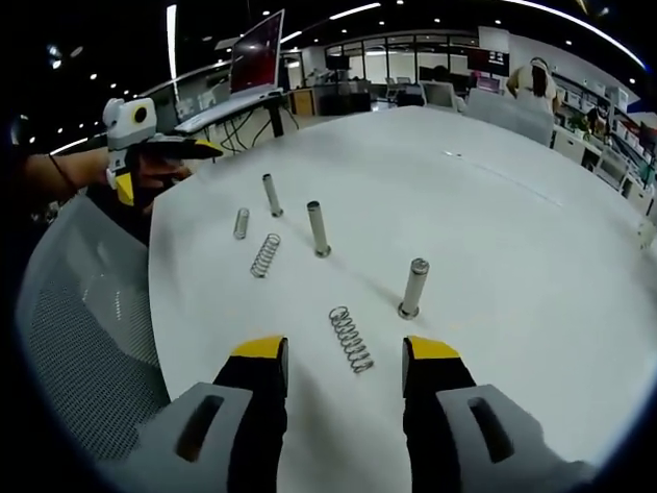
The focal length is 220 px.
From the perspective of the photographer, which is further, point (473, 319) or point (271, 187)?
point (271, 187)

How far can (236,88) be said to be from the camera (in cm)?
55.5

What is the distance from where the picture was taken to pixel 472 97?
2.291ft

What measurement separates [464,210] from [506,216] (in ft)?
0.220

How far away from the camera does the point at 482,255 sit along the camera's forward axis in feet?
0.622

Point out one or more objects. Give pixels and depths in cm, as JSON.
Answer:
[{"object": "short coiled metal spring", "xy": [350, 338], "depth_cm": 15.5}]

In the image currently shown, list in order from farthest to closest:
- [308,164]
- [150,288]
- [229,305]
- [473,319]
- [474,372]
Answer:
[308,164], [150,288], [229,305], [473,319], [474,372]

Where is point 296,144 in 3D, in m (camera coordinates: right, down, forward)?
(-0.086, -0.265, 0.529)

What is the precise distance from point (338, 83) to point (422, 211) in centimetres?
530.4

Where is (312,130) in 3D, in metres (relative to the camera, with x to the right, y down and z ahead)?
(-0.051, -0.355, 0.615)

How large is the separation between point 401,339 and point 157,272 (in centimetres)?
30.6

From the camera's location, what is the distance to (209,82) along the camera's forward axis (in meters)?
3.664

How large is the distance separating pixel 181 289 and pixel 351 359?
0.658 ft

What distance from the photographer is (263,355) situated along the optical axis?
8.7 centimetres

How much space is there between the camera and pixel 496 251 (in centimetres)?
18.9

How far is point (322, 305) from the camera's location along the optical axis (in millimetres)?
180

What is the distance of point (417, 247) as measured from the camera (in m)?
0.212

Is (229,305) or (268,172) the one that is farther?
(268,172)
